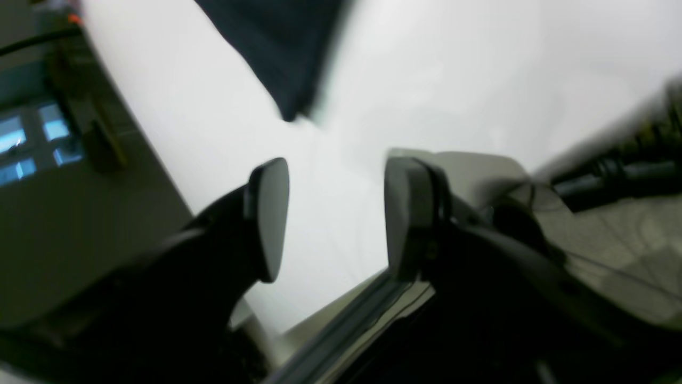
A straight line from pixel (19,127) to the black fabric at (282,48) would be 282.3 cm long.
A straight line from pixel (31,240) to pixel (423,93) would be 223.9 cm long.
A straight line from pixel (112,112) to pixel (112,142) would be 23.5 cm long.
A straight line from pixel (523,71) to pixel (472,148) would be 3.1 cm long.
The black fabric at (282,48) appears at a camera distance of 16.3 cm.
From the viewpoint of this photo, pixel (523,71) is 8.6 cm away.
